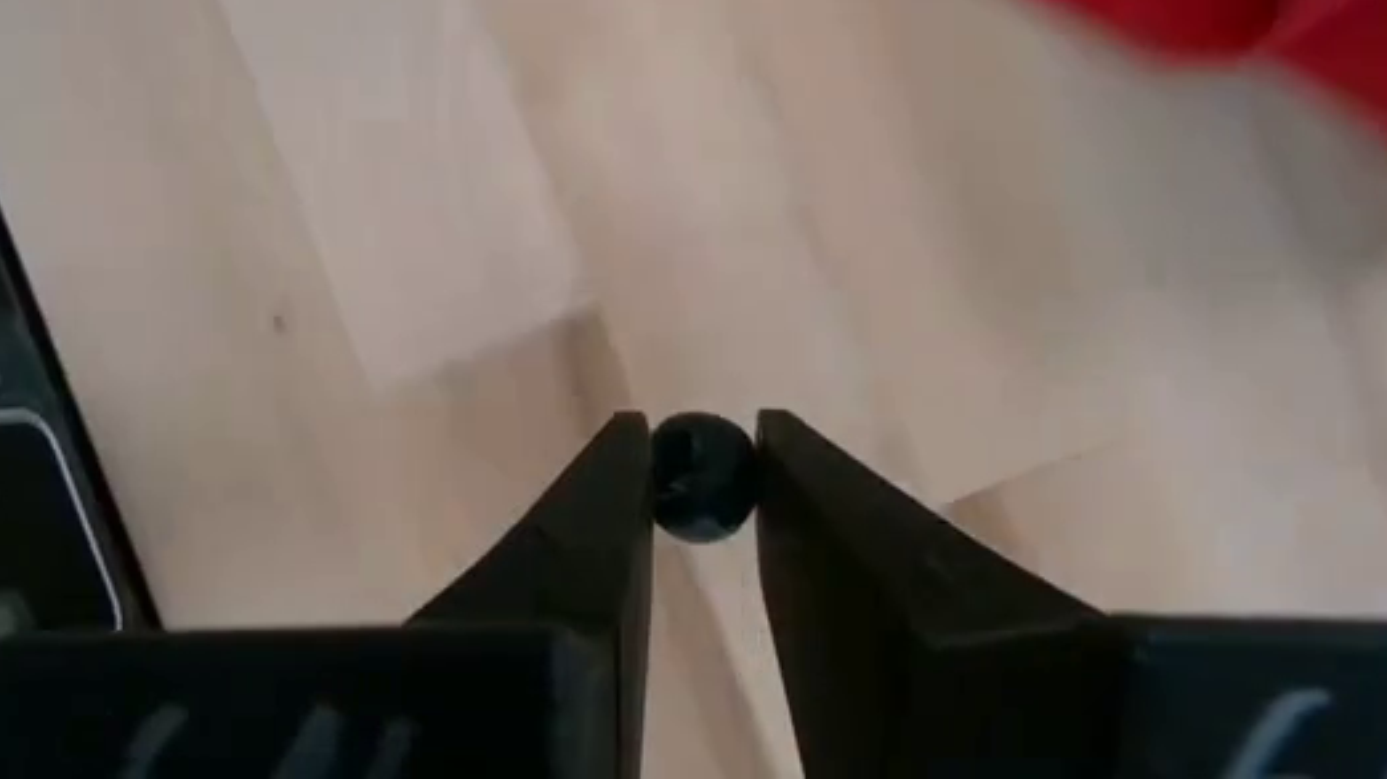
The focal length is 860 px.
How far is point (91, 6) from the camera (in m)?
0.150
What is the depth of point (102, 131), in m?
0.150
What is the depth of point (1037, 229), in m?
0.151
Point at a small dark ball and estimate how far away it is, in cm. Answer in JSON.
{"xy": [700, 445], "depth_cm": 10.2}
